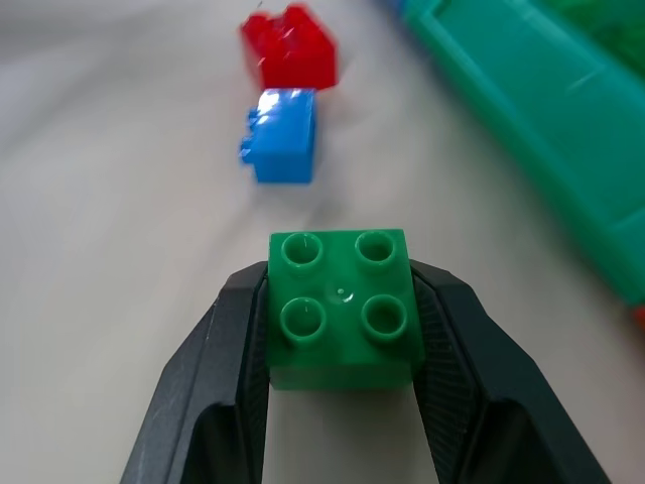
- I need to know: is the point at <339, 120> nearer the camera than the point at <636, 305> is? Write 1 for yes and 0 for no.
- 0
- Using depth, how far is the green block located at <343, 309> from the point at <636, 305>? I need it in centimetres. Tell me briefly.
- Just about 6 cm.
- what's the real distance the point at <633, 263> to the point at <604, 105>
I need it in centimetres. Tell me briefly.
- About 4 cm.
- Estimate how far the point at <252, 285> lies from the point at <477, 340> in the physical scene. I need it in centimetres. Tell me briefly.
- They're about 4 cm apart.
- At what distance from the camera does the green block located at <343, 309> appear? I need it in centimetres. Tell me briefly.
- 8 cm from the camera.
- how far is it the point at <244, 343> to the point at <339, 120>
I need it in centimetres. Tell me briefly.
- Around 11 cm, point to point.
